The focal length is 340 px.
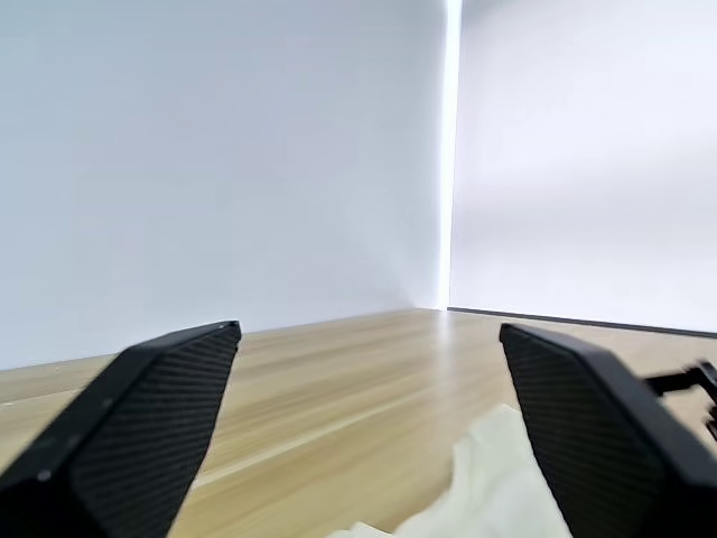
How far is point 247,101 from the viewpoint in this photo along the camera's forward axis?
0.65m

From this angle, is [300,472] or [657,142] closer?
[300,472]

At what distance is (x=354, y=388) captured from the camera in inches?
17.49

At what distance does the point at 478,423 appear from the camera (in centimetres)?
35.1

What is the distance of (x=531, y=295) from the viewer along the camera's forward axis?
887 mm

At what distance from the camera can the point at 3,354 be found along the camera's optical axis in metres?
0.49

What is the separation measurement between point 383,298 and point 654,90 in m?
0.73

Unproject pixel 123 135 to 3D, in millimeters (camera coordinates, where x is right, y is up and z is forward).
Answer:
(-382, 251, 540)

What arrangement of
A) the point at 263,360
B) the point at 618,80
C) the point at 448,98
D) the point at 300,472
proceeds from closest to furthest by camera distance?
1. the point at 300,472
2. the point at 263,360
3. the point at 618,80
4. the point at 448,98

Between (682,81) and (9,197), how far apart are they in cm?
119.5

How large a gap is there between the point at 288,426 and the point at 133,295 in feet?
1.31

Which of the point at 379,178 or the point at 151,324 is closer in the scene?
the point at 151,324

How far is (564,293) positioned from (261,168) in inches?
29.79

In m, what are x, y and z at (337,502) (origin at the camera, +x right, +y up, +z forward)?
(-0.019, -0.153, 0.248)

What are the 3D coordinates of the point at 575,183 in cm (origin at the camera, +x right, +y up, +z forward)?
(50.0, 25.9, 80.6)

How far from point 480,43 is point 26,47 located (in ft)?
3.21

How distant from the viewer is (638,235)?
0.73m

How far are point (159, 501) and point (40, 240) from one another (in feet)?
2.06

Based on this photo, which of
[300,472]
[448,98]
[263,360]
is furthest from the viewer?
[448,98]

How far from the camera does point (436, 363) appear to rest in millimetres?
523

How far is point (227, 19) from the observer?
1.998ft

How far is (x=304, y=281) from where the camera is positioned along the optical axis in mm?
759

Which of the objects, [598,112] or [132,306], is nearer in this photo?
[132,306]
